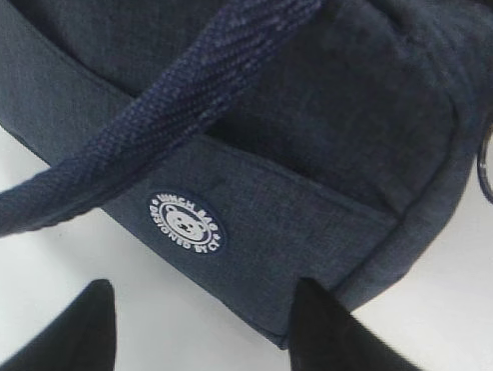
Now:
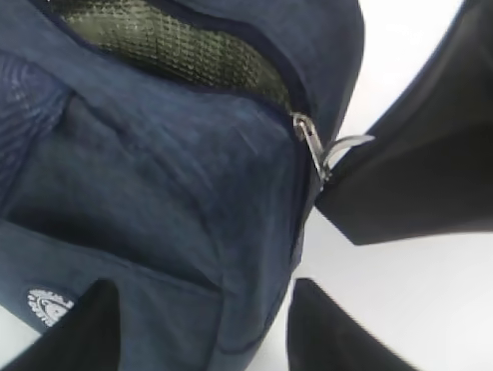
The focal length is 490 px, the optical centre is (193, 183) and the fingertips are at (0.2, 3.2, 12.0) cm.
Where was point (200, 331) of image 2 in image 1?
[348, 256]
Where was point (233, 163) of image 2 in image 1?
[488, 76]
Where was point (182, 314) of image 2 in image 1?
[338, 237]
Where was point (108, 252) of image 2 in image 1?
[275, 162]
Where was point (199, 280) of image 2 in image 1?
[375, 204]
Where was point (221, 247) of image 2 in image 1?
[447, 169]
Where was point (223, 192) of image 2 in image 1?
[479, 107]
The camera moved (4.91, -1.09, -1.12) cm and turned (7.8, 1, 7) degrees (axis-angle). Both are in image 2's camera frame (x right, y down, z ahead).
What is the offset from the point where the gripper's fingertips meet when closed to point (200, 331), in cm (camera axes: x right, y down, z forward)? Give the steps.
Match in image 1: (348, 256)
Lens distortion: small
Corrected for the turn = (348, 256) rotated by (-7.8, -1, -7) degrees = (355, 306)
Disparity in x = 355 - 200 = 155 px
Pixels from centre = 355 - 193 = 162 px
Depth = (focal length × move right - pixels from centre × move ahead) / disparity = (490 × 4.91 - 162 × (-1.12)) / 155 = (2405.9 - (-181.44)) / 155 = 2587.34 / 155 = 16.7 cm
Right of the camera = (x - centre x) × depth / focal length = (200 - 193) × 16.7 / 490 = 0.2 cm
Down from the camera = (y - centre y) × depth / focal length = (331 - 183) × 16.7 / 490 = 5.0 cm
Offset = (right, down, depth) - fingertips = (0.2, 5.0, 16.7) - (0.2, 3.2, 12.0) = (0.0, 1.8, 4.7) cm
Between the fingers? no
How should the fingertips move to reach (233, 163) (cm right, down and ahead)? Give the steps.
Match in image 1: (488, 76)
Lens distortion: small
Corrected for the turn = (488, 76) rotated by (-7.8, -1, -7) degrees = (459, 112)
Disparity in x = 459 - 233 = 226 px
Pixels from centre = 459 - 193 = 266 px
Depth = (focal length × move right - pixels from centre × move ahead) / disparity = (490 × 4.91 - 266 × (-1.12)) / 226 = (2405.9 - (-297.92)) / 226 = 2703.82 / 226 = 12.0 cm
Right of the camera = (x - centre x) × depth / focal length = (233 - 193) × 12.0 / 490 = 1.0 cm
Down from the camera = (y - centre y) × depth / focal length = (163 - 183) × 12.0 / 490 = -0.5 cm
Offset = (right, down, depth) - fingertips = (1.0, -0.5, 12.0) - (0.2, 3.2, 12.0) = (0.8, -3.7, 0.0) cm
Between the fingers? no
